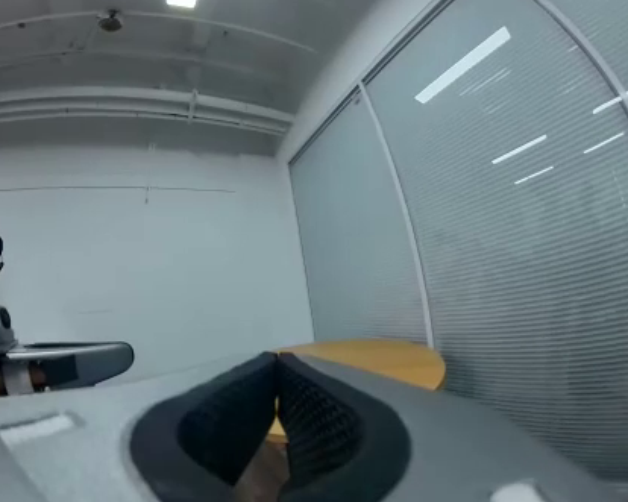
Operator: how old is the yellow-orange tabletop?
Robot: Can't tell its age from a photo.
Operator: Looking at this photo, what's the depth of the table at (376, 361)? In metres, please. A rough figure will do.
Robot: around 0.9 m
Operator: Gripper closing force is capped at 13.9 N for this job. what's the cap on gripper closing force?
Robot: The closing force is capped at 13.9 N.
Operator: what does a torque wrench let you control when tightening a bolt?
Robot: The tightening torque applied
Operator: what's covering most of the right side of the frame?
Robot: It's a large glass partition with horizontal blind-like lines.
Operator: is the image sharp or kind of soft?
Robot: It's fairly soft, with fine detail smeared in places.
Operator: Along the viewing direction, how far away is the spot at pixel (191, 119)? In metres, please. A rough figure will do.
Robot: around 1.7 m
